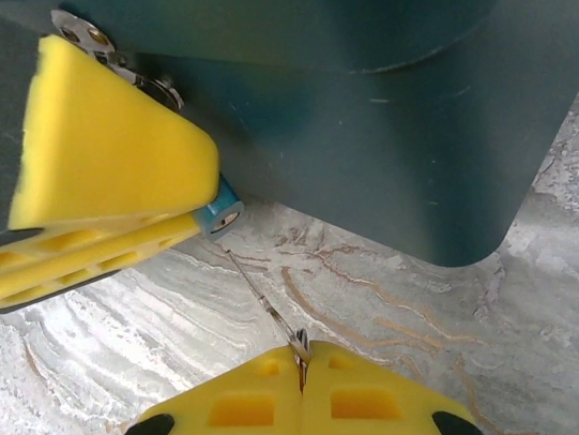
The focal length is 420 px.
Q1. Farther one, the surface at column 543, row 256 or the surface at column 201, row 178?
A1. the surface at column 543, row 256

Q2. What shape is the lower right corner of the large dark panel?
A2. Rounded

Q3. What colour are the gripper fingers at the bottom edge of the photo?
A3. The gripper fingers at the bottom are yellow.

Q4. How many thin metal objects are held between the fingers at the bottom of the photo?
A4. There is one thin metal object held between them.

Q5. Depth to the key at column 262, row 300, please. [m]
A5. 0.156 metres

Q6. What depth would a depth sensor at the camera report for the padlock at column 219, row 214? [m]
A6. 0.102 metres

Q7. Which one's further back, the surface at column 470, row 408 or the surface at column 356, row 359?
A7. the surface at column 470, row 408

